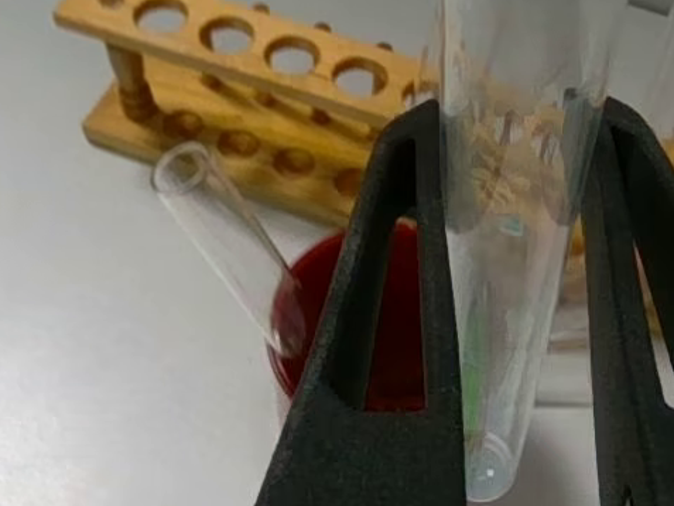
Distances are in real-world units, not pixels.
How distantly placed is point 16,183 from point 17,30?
0.348 ft

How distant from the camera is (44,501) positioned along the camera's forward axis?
1.186 feet

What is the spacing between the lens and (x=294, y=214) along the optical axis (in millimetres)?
434

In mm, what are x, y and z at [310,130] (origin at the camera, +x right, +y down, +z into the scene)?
(-12, -59, 445)

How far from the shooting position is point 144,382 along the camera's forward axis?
38.9 centimetres

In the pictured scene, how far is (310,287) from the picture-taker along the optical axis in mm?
315

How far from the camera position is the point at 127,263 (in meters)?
0.420

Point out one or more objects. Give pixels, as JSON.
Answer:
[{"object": "red cup", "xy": [390, 314]}]

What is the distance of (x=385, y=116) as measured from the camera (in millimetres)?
356

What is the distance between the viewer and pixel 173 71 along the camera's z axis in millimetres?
466

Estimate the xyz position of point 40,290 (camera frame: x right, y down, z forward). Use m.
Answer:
(-0.126, 0.015, 0.412)

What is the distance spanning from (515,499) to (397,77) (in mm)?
173

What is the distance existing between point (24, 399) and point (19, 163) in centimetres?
12.3

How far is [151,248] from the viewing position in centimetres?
42.4
